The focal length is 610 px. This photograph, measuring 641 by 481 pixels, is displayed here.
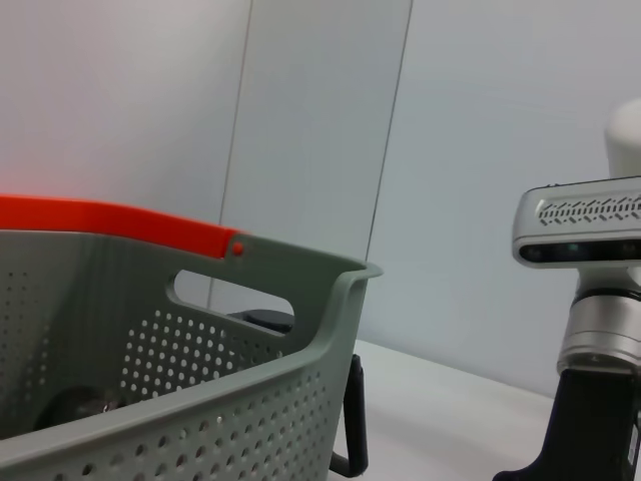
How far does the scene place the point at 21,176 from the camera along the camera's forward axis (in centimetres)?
43.5

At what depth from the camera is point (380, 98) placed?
888 mm

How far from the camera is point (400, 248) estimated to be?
931 mm

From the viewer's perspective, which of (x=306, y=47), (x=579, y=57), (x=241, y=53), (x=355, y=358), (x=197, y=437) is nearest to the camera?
(x=197, y=437)

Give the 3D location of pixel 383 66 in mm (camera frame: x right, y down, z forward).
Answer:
(98, -256, 878)

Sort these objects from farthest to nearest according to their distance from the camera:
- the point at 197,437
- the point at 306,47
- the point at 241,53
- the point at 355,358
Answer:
the point at 306,47
the point at 241,53
the point at 355,358
the point at 197,437

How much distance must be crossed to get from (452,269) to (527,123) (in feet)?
0.742

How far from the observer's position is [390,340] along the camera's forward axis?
37.19 inches

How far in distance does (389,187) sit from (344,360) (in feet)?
2.054

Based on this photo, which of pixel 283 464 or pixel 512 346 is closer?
pixel 283 464

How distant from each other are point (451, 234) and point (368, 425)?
1.187 feet

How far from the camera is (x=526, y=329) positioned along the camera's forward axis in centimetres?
84.5

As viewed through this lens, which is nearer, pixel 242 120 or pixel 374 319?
pixel 242 120

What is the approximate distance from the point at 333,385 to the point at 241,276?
128 millimetres

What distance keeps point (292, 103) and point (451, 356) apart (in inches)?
17.40

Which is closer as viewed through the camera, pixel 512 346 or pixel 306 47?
pixel 306 47

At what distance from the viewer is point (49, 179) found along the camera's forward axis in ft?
1.491

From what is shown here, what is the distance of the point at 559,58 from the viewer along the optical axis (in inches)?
32.07

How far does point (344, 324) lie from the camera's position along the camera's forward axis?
31.1 centimetres

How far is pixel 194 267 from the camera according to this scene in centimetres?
44.7

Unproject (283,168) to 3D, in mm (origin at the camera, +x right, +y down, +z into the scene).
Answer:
(-36, -89, 712)

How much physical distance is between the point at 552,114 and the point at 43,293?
67.0cm

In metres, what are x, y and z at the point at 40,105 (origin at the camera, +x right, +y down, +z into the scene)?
(-0.194, -0.099, 0.437)
